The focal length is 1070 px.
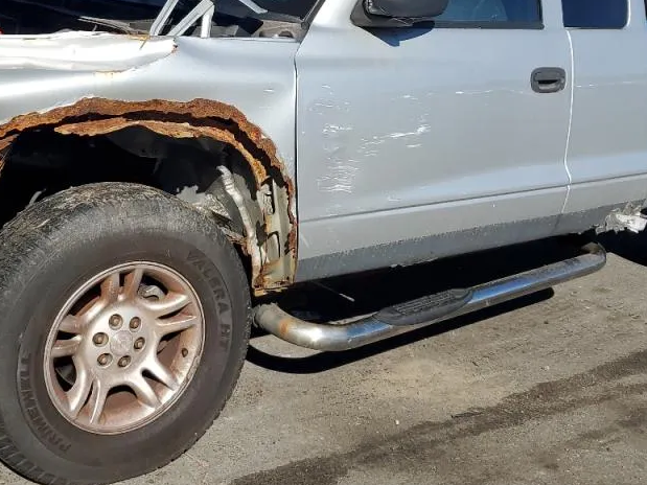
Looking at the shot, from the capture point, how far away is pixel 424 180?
3.97 m

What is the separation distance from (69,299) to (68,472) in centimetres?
55

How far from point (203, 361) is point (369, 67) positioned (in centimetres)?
115

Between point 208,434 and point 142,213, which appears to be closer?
point 142,213

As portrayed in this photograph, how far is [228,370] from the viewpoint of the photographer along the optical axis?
361 centimetres

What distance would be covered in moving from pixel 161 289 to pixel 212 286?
168 mm

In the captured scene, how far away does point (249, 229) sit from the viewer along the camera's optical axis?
3.71 meters

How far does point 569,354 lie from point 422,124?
5.11 feet

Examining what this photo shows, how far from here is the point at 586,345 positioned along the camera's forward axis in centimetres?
502

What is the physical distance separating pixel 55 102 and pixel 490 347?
253 centimetres

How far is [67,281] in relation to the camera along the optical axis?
3.16 m

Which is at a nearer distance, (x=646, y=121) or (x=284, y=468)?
(x=284, y=468)

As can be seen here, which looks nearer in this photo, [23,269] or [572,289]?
[23,269]

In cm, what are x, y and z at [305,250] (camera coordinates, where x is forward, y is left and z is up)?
(371, 6, -2)

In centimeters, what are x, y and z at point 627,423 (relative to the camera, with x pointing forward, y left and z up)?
(422, -116, -69)

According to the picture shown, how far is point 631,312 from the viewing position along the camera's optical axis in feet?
18.1

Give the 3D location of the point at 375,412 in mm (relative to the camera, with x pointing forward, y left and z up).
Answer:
(4156, -197, -642)

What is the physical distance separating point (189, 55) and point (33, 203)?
0.70 meters

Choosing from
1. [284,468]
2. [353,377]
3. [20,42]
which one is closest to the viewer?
[20,42]

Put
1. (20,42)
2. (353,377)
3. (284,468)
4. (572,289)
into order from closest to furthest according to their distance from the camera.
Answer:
(20,42) → (284,468) → (353,377) → (572,289)

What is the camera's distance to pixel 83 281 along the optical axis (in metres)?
3.20

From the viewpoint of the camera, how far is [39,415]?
127 inches

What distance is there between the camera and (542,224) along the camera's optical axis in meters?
4.56
